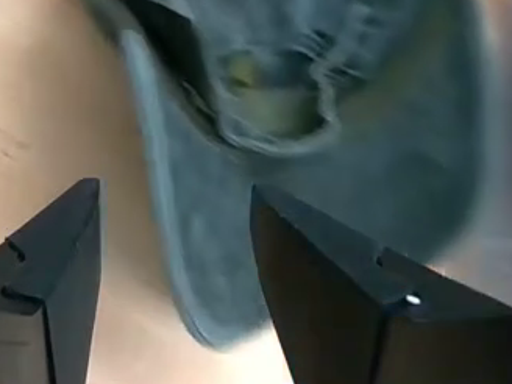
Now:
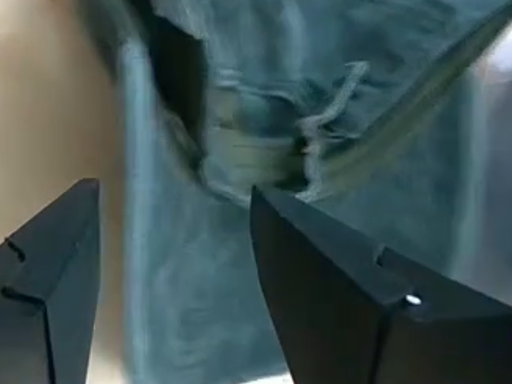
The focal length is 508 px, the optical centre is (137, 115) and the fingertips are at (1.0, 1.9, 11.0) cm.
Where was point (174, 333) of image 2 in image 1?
[216, 270]
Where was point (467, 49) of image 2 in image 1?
out of view
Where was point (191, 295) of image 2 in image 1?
[228, 236]
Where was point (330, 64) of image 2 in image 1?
[334, 11]
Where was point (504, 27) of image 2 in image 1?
out of view
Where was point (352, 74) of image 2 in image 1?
[350, 17]
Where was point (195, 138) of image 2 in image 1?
[207, 102]
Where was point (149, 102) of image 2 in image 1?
[153, 81]
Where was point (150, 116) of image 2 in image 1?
[156, 94]
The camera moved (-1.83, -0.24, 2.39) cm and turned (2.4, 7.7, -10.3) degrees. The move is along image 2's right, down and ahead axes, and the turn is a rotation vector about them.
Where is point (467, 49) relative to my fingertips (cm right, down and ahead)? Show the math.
In image 1: out of view, so can't triangulate
Depth ≈ 19.4 cm
Right of the camera ≈ 12.8 cm
Down from the camera ≈ -2.6 cm
From the fingertips = (right, down, depth) - fingertips = (12.8, -2.6, 19.4) - (1.0, 1.9, 11.0) = (11.8, -4.5, 8.4) cm
Between the fingers? no
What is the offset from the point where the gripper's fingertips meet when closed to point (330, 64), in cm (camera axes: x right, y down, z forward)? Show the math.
In image 1: (334, 11)
Lens distortion: small
Corrected for the turn = (334, 11) rotated by (-2.4, -7.7, 10.3) degrees = (271, 66)
Parallax in x = 271 - 330 = -59 px
Pixels from centre = 271 - 137 = 134 px
Depth = (focal length × move right - pixels from centre × move ahead) / parallax = (508 × (-1.83) - 134 × 2.39) / (-59) = (-929.64 - 320.26) / (-59) = -1249.9 / (-59) = 21.2 cm
Right of the camera = (x - centre x) × depth / focal length = (330 - 137) × 21.2 / 508 = 8.1 cm
Down from the camera = (y - centre y) × depth / focal length = (64 - 115) × 21.2 / 508 = -2.1 cm
From the fingertips = (right, down, depth) - fingertips = (8.1, -2.1, 21.2) - (1.0, 1.9, 11.0) = (7.1, -4.0, 10.2) cm
Between the fingers? no
